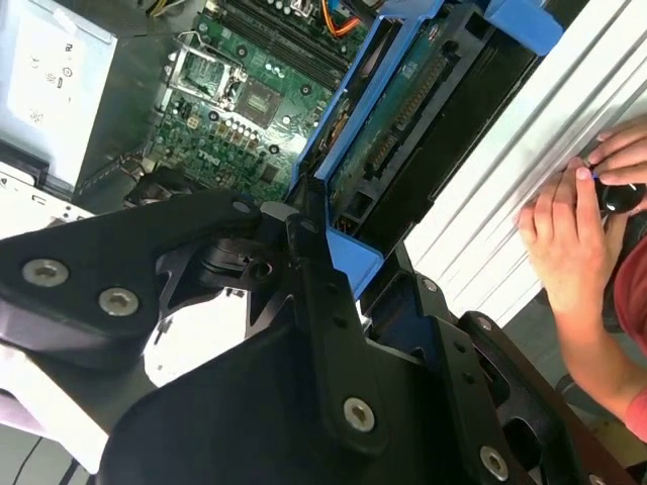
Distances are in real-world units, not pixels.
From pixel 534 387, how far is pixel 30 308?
4.24 inches

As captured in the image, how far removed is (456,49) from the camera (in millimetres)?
107

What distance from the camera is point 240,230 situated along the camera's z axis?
0.106 m

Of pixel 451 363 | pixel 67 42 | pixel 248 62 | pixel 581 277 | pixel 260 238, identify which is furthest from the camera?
pixel 581 277

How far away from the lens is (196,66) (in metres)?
0.415

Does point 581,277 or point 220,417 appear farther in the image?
point 581,277

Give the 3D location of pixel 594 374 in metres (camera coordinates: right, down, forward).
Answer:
(0.427, 0.209, 0.620)

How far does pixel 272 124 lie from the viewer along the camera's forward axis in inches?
17.47

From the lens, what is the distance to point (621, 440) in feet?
5.626

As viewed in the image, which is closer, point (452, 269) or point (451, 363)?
point (451, 363)

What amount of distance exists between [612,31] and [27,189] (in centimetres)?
56.9

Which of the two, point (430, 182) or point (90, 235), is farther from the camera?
point (430, 182)

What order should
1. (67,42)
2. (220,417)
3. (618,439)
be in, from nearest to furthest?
1. (220,417)
2. (67,42)
3. (618,439)

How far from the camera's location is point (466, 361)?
89 millimetres

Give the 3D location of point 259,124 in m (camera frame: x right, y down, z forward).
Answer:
(-0.069, -0.128, 0.443)

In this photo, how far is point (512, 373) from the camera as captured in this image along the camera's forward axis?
0.344 ft

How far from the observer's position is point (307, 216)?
0.120 meters

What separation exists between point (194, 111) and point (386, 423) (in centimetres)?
43.7

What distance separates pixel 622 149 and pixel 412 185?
43.2 cm

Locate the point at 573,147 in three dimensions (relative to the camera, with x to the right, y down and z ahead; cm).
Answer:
(29.4, -10.9, 46.4)

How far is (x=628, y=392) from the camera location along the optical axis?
62.4cm

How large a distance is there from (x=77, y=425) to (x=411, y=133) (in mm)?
105

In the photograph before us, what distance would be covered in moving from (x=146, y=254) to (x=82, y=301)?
1.7 centimetres
